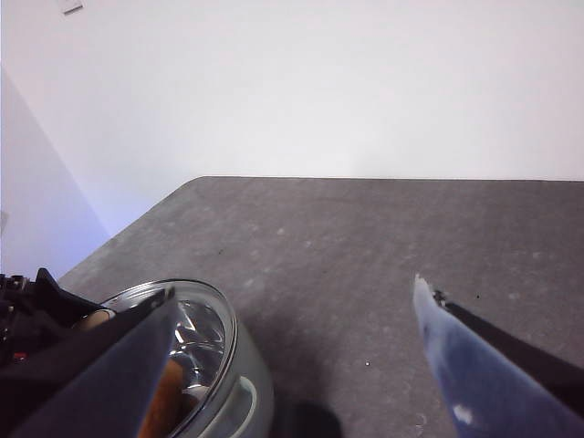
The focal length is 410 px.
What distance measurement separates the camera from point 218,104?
3.007 feet

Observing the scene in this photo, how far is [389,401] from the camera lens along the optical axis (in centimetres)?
43.2

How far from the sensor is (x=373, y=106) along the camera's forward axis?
2.471 ft

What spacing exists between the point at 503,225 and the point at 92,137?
42.76 inches

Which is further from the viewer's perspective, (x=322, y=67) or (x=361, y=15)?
(x=322, y=67)

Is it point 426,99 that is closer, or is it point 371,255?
point 371,255

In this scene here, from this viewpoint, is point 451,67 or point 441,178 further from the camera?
point 441,178

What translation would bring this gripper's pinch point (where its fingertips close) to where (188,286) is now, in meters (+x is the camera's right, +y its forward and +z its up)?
(-0.126, 0.334, -0.052)

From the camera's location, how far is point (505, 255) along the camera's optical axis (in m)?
0.558

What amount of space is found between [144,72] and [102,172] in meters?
0.457

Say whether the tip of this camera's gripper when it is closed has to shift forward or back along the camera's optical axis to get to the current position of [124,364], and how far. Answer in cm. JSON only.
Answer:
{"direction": "back", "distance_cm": 5.3}

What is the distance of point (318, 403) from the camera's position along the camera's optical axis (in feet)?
1.489

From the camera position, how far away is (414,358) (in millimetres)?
91

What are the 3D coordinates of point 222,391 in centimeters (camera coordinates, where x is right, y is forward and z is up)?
(-6.6, 35.2, -14.8)

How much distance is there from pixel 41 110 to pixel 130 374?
1383 millimetres

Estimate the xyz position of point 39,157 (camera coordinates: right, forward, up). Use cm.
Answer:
(-78.1, 124.4, 18.2)

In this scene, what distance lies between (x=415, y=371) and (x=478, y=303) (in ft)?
1.519

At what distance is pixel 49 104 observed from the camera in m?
1.171

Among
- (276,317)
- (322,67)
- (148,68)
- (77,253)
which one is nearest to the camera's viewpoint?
(276,317)

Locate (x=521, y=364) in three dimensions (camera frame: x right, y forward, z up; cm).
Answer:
(3.7, 6.8, -2.4)

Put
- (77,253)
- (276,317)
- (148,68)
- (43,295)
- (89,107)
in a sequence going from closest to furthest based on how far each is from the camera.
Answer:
(43,295) < (276,317) < (148,68) < (89,107) < (77,253)

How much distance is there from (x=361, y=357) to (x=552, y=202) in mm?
386

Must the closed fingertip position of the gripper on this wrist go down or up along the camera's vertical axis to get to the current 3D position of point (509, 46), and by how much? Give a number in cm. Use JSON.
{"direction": "up", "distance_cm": 27.3}

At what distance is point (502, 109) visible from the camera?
651 millimetres

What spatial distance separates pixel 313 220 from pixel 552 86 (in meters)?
0.428

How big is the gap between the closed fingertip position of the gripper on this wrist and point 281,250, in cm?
58.5

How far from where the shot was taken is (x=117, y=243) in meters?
0.913
